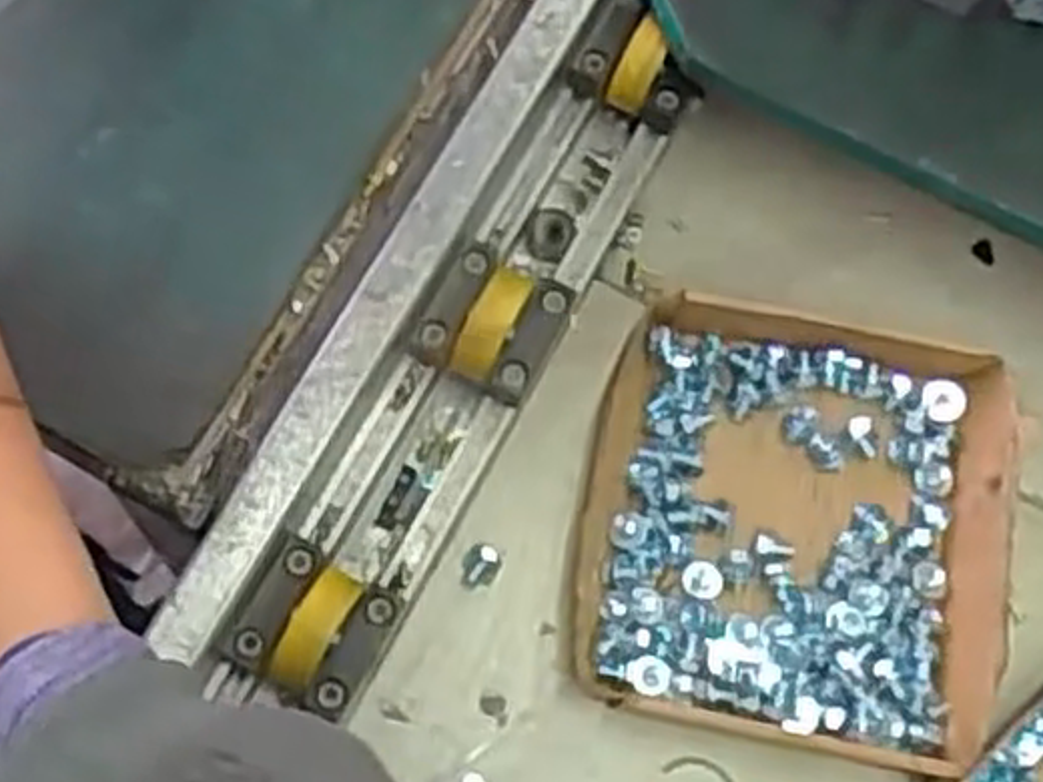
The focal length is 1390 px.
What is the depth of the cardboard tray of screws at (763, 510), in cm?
56.8
